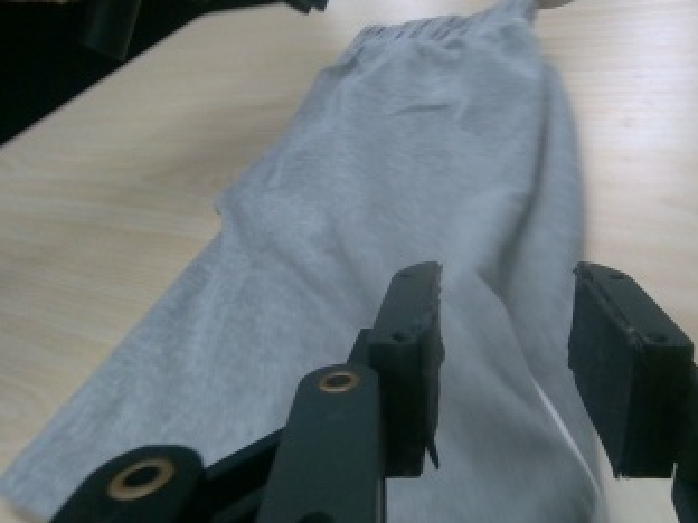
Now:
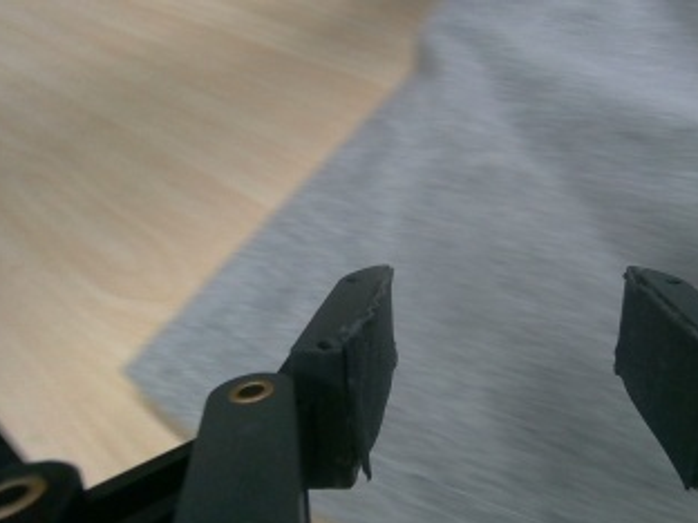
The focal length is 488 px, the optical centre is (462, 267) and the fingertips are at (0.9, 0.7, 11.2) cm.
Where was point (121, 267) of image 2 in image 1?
[3, 419]
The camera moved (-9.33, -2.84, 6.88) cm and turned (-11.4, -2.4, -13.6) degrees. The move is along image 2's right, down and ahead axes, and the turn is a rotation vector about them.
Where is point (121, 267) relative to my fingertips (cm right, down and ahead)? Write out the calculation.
In image 1: (3, 419)
Lens distortion: small
Corrected for the turn = (3, 419) rotated by (11.4, 2.4, 13.6) degrees = (38, 213)
Parallax in x = 38 − 121 = -83 px
Pixels from centre = 38 − 462 = -424 px
Depth = (focal length × move right − pixels from centre × move ahead) / parallax = (488 × (-9.33) − (-424) × 6.88) / (-83) = (-4553.04 − (-2917.12)) / (-83) = -1635.92 / (-83) = 19.7 cm
Right of the camera = (x − centre x) × depth / focal length = (121 − 462) × 19.7 / 488 = -13.8 cm
Down from the camera = (y − centre y) × depth / focal length = (267 − 267) × 19.7 / 488 = 0.0 cm
From the fingertips = (right, down, depth) − fingertips = (-13.8, 0.0, 19.7) − (0.9, 0.7, 11.2) = (-14.7, -0.7, 8.5) cm
Between the fingers? no
